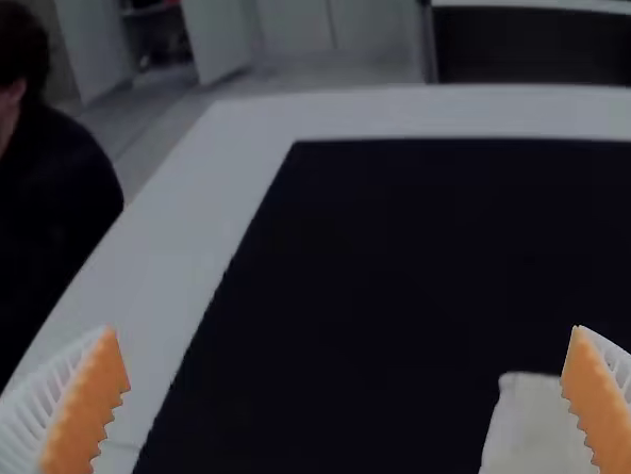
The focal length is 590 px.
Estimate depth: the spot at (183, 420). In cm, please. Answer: 43.3
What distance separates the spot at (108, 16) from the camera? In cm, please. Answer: 353.6
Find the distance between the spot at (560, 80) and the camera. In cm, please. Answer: 144.8
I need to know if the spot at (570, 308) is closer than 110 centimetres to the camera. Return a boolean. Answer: True
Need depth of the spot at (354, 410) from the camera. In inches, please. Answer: 16.5
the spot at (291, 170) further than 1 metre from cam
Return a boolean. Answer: False
